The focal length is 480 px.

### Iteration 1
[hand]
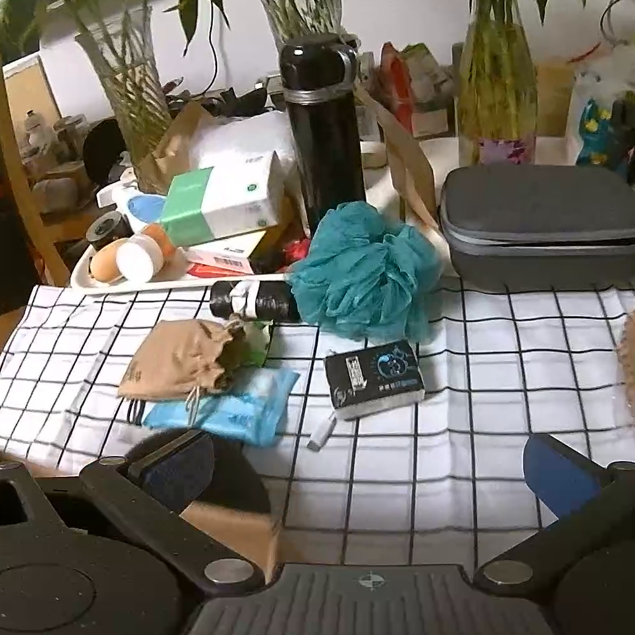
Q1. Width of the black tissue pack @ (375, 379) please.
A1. 0.073 m


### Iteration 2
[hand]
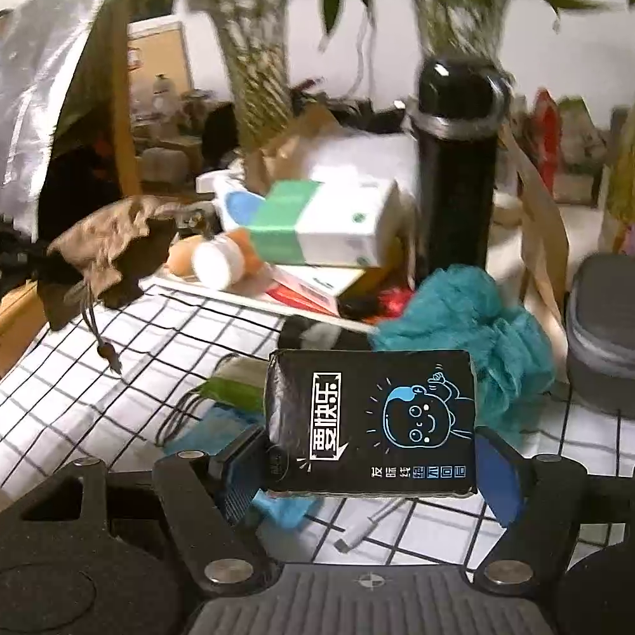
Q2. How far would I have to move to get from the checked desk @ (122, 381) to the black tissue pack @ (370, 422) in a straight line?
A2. 0.366 m

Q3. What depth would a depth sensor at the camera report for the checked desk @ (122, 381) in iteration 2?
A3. 0.411 m

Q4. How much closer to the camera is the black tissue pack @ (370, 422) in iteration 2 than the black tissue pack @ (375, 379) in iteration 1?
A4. 0.238 m

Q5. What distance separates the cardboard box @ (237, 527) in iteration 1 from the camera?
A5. 0.165 m

